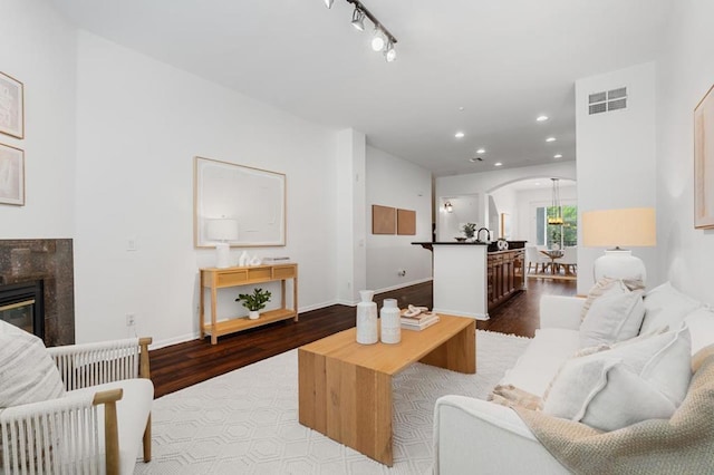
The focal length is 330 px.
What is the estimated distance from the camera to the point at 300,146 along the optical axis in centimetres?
479

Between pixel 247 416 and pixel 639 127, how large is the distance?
173 inches

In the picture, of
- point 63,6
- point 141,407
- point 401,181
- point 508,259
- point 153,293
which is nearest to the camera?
point 141,407

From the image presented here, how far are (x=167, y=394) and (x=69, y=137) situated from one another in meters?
2.16

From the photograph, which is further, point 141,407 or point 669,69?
point 669,69

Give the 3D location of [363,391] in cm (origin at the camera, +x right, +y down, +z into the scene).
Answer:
(3, 77, 163)

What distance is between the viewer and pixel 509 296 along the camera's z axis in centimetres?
571

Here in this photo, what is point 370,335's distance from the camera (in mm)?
1985

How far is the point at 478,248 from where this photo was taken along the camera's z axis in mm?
4426

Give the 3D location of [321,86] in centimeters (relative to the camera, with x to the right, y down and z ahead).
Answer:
(-41, -176, 379)

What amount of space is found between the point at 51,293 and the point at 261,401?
173cm

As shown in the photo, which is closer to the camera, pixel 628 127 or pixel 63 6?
pixel 63 6

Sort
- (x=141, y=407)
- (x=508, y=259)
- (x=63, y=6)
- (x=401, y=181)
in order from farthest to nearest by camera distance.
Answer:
1. (x=401, y=181)
2. (x=508, y=259)
3. (x=63, y=6)
4. (x=141, y=407)

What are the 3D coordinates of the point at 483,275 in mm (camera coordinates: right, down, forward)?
(1690, 514, 4355)

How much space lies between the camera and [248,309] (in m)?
3.98

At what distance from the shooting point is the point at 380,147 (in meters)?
6.39

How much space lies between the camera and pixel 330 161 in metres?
5.32

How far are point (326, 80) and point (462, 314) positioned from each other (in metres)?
3.44

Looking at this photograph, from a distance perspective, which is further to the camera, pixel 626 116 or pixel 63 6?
pixel 626 116

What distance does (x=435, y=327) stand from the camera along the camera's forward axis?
7.72ft

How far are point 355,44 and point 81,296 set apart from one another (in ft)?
10.5

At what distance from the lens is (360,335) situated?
2.00 m

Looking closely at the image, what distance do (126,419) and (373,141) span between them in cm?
544
